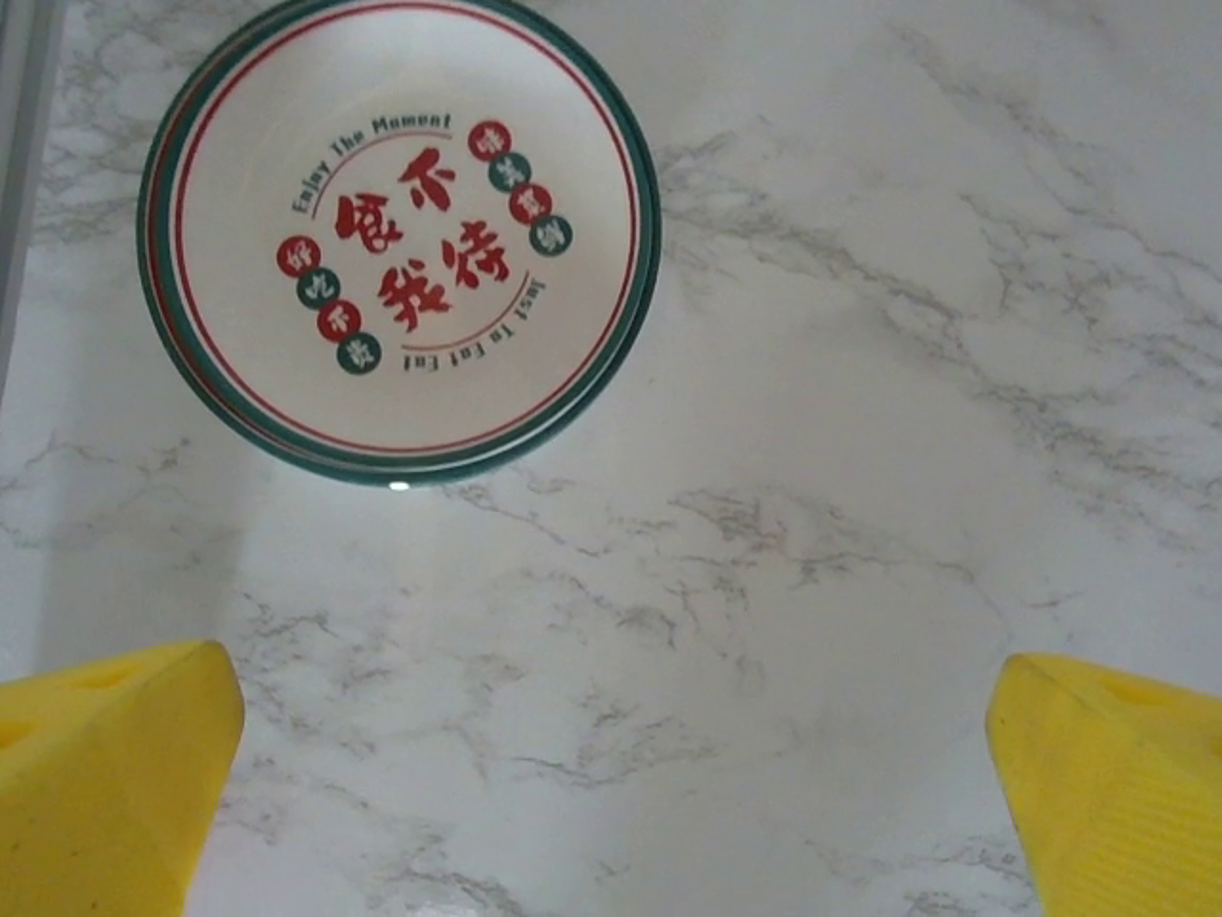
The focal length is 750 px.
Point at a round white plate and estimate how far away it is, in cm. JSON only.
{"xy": [403, 237], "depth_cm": 28.4}
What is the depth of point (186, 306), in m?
0.270
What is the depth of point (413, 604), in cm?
30.6
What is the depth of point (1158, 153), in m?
0.330
